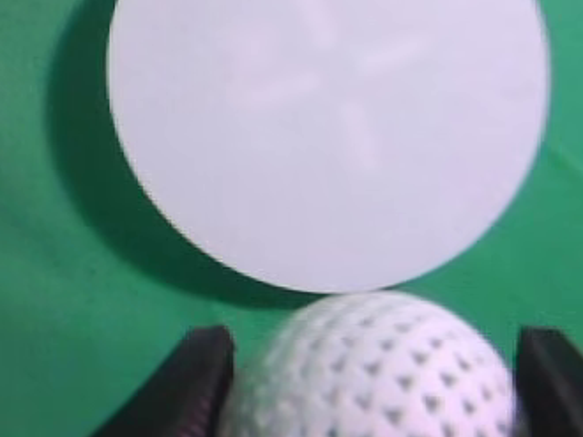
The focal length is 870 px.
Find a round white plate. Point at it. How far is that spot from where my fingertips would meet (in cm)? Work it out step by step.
Where the fingertips would meet: at (380, 398), depth ≈ 12.0 cm
Round white plate: at (331, 73), depth ≈ 23.6 cm
Forward = object depth - fingertip depth = 23.6 - 12.0 = 11.6 cm
Right of the fingertips ≈ -1.1 cm
Down from the fingertips ≈ -5.8 cm
Total distance = √(forward² + right² + down²) = √(11.6² + (-1.1)² + (-5.8)²) = 13.0 cm
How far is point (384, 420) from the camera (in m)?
0.092
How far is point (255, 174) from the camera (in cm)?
23.4
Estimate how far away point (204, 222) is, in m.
0.233
